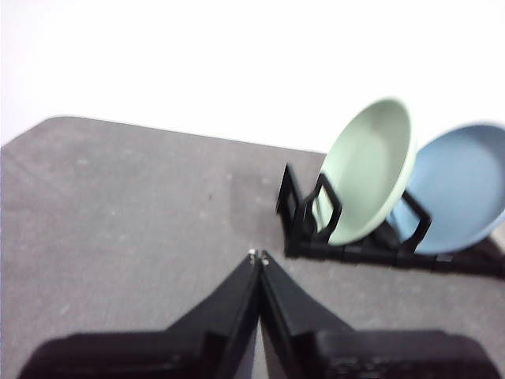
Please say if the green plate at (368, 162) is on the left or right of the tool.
right
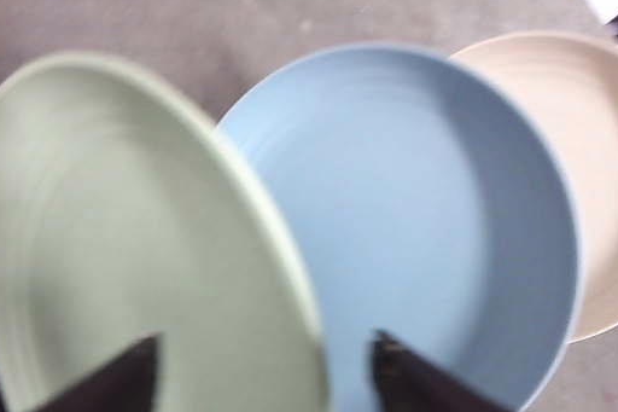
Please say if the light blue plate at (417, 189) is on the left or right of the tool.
right
